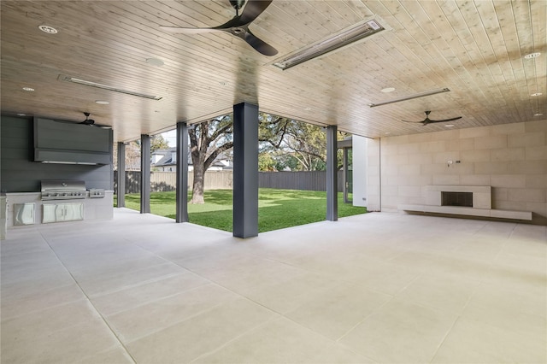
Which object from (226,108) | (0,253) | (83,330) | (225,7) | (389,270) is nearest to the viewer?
(83,330)

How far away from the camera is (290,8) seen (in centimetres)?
258

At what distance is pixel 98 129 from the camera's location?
7.80 metres

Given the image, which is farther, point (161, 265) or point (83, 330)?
point (161, 265)

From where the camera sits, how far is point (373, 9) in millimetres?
2615

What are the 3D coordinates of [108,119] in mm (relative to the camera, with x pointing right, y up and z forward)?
(-4387, 1675, 7316)

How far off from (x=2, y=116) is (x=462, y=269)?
32.7 feet

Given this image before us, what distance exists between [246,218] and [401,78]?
3684mm

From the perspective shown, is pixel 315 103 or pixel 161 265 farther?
pixel 315 103

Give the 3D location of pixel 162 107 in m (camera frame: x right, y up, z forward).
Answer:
(-2.44, 1.65, 6.06)

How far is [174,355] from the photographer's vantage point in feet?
6.00

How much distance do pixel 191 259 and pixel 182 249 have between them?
2.25 ft

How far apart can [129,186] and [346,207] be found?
13.1m

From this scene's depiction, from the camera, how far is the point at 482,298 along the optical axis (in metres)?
2.73

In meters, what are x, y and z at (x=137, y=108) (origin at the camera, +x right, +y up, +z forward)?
(-3.04, 1.65, 6.12)

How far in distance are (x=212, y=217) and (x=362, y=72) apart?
5890 mm

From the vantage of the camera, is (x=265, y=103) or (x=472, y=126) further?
(x=472, y=126)

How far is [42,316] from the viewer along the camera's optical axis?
2.36 meters

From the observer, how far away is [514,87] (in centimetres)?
480

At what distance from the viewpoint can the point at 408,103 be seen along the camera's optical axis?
579 centimetres

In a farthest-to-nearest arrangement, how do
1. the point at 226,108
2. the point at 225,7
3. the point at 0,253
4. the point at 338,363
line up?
the point at 226,108 > the point at 0,253 > the point at 225,7 > the point at 338,363

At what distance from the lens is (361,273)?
3.43 m

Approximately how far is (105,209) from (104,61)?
5.56 m
